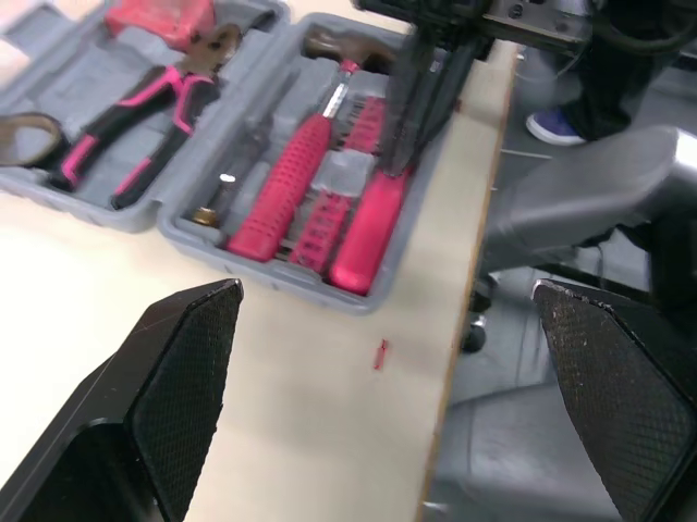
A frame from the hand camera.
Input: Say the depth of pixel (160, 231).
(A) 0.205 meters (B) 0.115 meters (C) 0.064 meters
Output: A
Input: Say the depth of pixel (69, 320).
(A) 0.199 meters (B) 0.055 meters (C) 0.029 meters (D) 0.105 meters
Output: A
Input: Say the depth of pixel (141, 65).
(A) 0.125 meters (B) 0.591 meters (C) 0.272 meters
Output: C
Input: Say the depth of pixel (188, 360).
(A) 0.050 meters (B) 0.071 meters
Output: B
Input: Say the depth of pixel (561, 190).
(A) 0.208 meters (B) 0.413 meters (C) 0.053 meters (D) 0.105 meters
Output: B
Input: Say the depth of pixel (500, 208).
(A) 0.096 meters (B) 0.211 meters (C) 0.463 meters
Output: C
